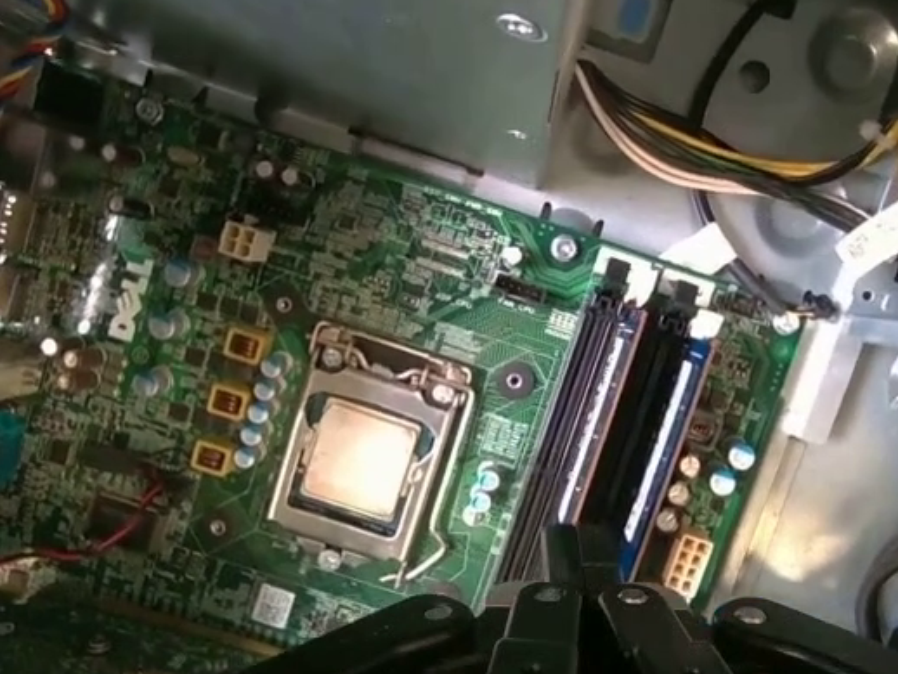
The width of the processor socket located at x=378, y=428 is 2.0 inches.
